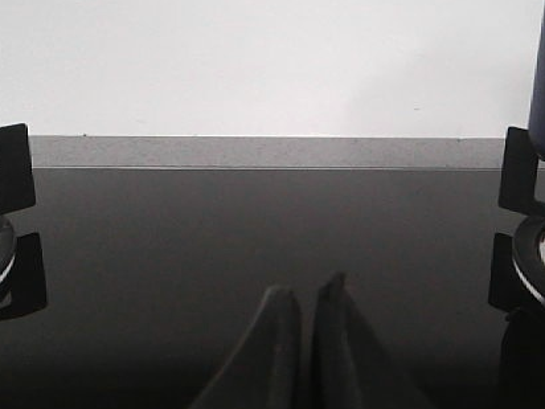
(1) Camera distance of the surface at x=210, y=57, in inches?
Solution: The camera is 21.5 in from the surface at x=210, y=57.
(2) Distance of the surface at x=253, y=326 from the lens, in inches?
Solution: Approximately 3.9 in.
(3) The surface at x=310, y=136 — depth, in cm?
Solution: The depth is 57.2 cm.
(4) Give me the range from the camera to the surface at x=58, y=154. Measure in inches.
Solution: About 20.9 in.
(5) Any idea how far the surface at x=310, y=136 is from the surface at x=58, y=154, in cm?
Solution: I'd say 20.8 cm.
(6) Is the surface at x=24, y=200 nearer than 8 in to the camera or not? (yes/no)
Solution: No
